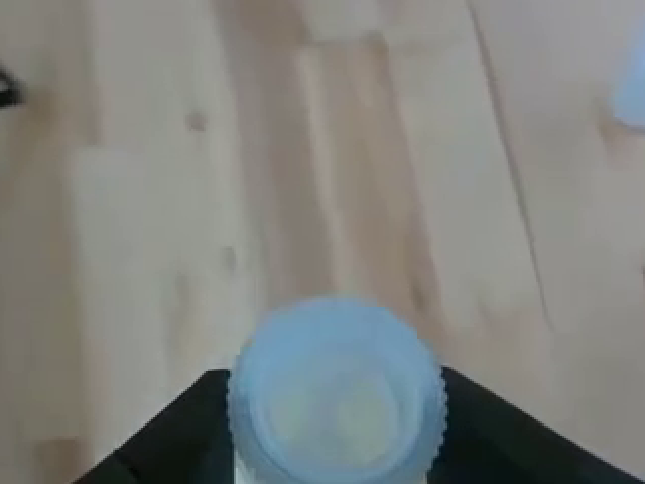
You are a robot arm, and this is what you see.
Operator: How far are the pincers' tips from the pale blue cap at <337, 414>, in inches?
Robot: 0.9 in
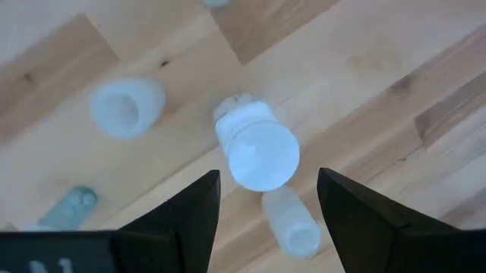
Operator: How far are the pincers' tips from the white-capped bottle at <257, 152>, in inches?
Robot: 0.9 in
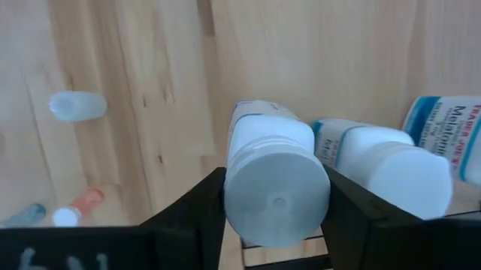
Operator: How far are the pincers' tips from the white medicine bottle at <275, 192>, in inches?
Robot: 1.0 in
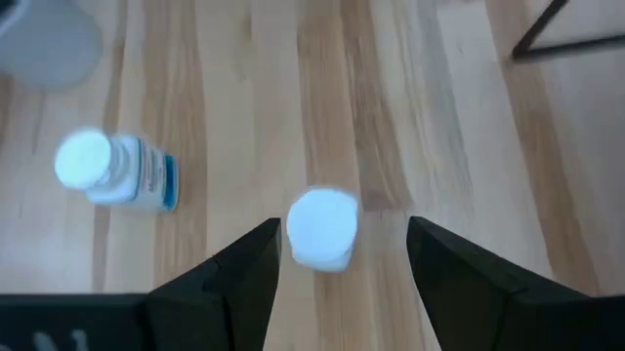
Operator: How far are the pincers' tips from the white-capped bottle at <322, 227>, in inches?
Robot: 2.3 in
